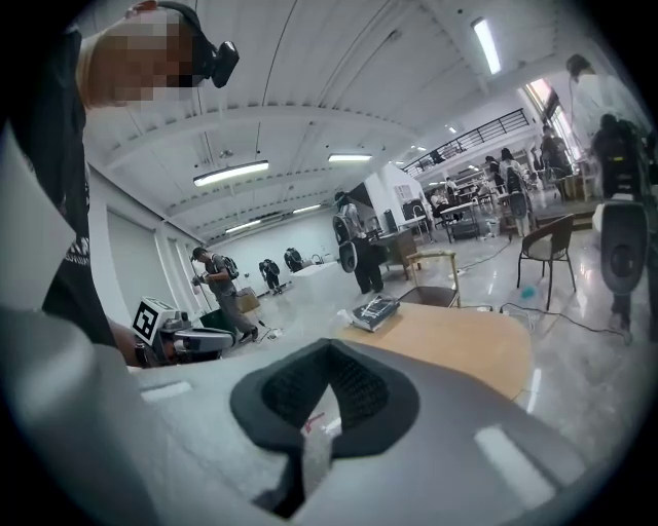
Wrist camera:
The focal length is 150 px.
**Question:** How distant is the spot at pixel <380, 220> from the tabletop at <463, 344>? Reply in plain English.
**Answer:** ~16.4 feet

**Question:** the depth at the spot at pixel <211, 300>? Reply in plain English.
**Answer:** The spot at pixel <211, 300> sits about 12.0 feet away.

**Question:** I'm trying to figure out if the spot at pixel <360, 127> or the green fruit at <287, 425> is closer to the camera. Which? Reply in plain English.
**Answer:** I'd need a view that shows the green fruit, and this one doesn't.

